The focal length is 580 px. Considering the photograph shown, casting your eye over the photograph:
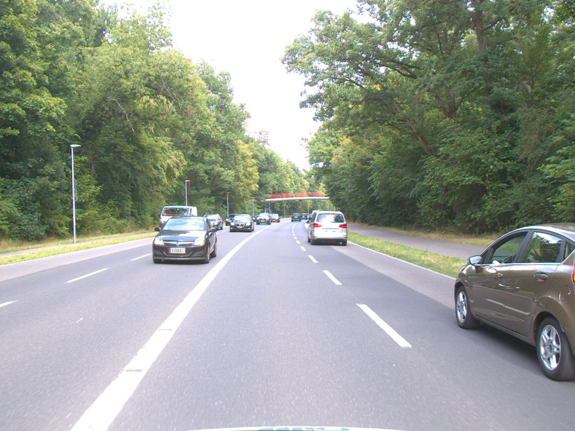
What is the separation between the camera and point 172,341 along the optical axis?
7.08 meters

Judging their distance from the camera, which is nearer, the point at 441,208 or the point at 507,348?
the point at 507,348

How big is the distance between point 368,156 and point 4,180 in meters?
33.1

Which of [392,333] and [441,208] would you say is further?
[441,208]

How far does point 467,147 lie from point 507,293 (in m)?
23.8

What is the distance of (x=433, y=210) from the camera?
3934cm

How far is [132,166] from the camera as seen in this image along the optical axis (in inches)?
1960

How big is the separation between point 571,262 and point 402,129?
3635cm

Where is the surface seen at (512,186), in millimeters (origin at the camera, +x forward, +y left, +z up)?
(31049, -11911, 1470)

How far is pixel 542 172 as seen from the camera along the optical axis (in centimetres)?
2735

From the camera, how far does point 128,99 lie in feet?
135

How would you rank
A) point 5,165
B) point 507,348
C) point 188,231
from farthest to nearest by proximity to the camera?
point 5,165, point 188,231, point 507,348

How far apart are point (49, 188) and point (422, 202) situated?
75.2 ft

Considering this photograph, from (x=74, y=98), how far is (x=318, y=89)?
1720 centimetres

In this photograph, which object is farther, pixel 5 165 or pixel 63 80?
pixel 63 80

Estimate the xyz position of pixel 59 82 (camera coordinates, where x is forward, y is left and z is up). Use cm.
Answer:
(3579, 1424, 793)

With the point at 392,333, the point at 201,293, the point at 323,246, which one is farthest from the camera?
the point at 323,246

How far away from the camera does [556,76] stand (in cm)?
3053

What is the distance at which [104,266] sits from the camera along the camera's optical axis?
663 inches

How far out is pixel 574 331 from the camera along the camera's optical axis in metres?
5.36

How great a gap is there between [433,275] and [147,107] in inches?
1466

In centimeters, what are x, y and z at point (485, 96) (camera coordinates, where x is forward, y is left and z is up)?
(3344, -1131, 649)

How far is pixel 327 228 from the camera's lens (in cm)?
2858
